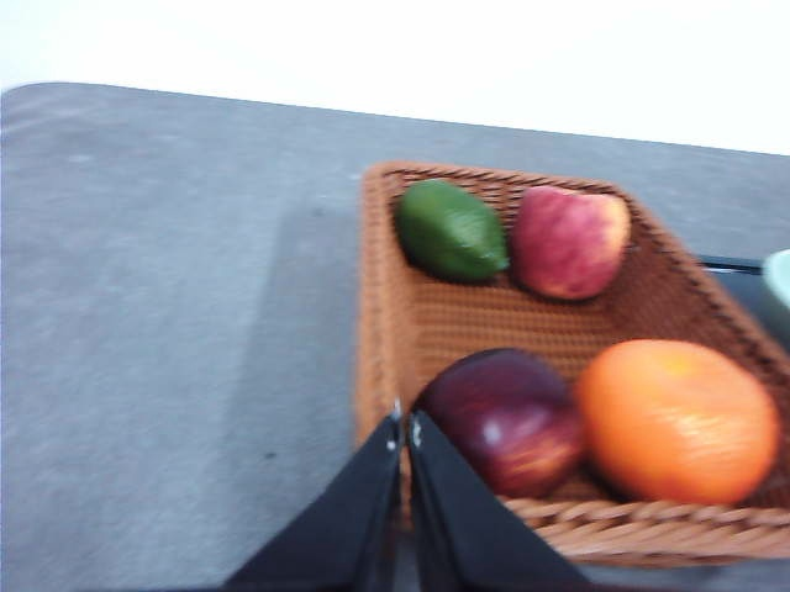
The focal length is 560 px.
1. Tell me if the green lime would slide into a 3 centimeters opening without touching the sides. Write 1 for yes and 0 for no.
0
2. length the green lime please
About 8.1 centimeters
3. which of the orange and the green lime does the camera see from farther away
The green lime
